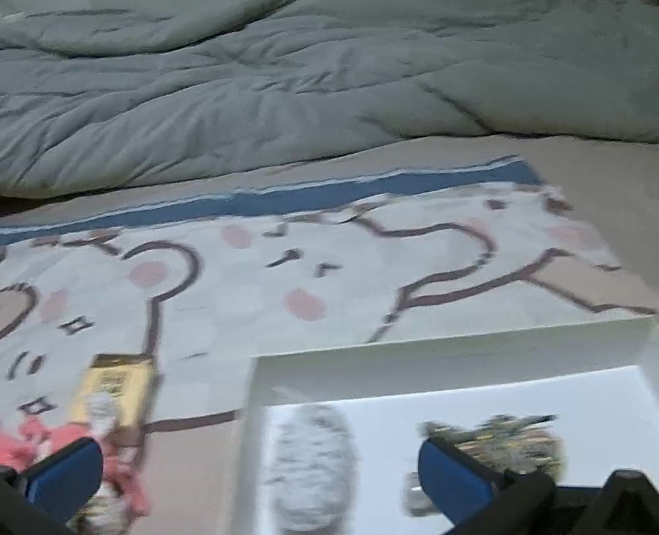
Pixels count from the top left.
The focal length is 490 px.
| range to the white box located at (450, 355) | 329 mm |
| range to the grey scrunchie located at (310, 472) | 256 mm |
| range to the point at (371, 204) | 559 mm |
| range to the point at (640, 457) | 273 mm |
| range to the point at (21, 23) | 796 mm |
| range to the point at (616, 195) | 604 mm |
